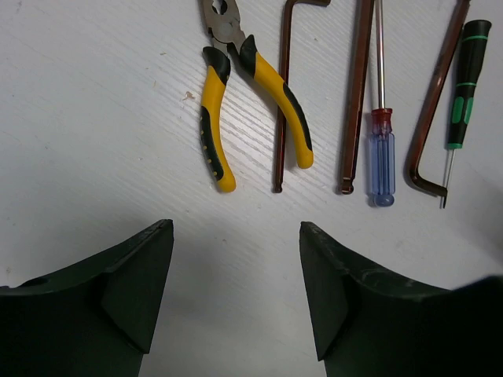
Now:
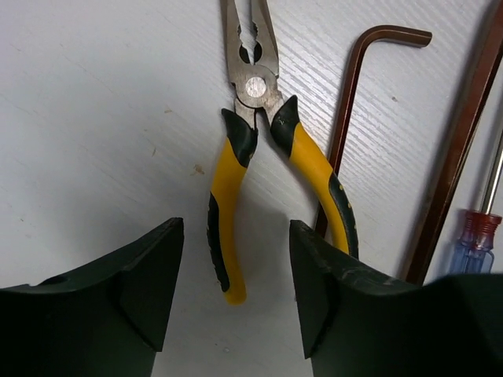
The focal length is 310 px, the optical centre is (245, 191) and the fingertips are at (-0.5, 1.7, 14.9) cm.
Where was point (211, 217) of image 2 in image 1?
[203, 124]
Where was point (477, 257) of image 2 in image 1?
[384, 138]
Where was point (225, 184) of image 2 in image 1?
[212, 97]
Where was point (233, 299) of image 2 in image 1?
[226, 186]
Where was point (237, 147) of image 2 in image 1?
[218, 71]
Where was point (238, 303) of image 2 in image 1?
[230, 191]
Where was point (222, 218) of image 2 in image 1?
[212, 123]
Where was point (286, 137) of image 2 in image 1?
[250, 60]
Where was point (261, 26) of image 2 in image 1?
out of view
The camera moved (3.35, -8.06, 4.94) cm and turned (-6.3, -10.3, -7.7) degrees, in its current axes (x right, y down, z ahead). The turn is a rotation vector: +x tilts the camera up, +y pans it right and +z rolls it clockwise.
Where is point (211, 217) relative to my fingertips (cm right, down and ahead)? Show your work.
Same point in image 1: (203, 124)
Lens distortion: small
Corrected for the turn = (203, 124) rotated by (6.3, 10.3, 7.7) degrees = (270, 86)
Parallax in y = 86 - 217 = -131 px
Pixels from centre = 86 - 191 = -105 px
Depth = (focal length * move down - pixels from centre * move ahead) / parallax = (310 * (-8.06) - (-105) * 4.94) / (-131) = (-2498.6 - (-518.7)) / (-131) = -1979.9 / (-131) = 15.1 cm
Right of the camera = (x - centre x) * depth / focal length = (211 - 245) * 15.1 / 310 = -1.7 cm
Down from the camera = (y - centre y) * depth / focal length = (217 - 191) * 15.1 / 310 = 1.3 cm
From the fingertips = (right, down, depth) - fingertips = (-1.7, 1.3, 15.1) - (-0.5, 1.7, 14.9) = (-1.2, -0.4, 0.2) cm
Would closing now pinch that exact spot? yes
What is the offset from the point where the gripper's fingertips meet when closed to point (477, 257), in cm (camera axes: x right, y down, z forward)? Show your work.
Same point in image 1: (384, 138)
Lens distortion: small
Corrected for the turn = (384, 138) rotated by (6.3, 10.3, 7.7) degrees = (471, 120)
Parallax in y = 120 - 257 = -137 px
Pixels from centre = 120 - 191 = -71 px
Depth = (focal length * move down - pixels from centre * move ahead) / parallax = (310 * (-8.06) - (-71) * 4.94) / (-137) = (-2498.6 - (-350.74)) / (-137) = -2147.86 / (-137) = 15.7 cm
Right of the camera: about 11.9 cm
Down from the camera: about 3.4 cm
From the fingertips = (right, down, depth) - fingertips = (11.9, 3.4, 15.7) - (-0.5, 1.7, 14.9) = (12.4, 1.7, 0.8) cm
Would closing now pinch that exact spot? no
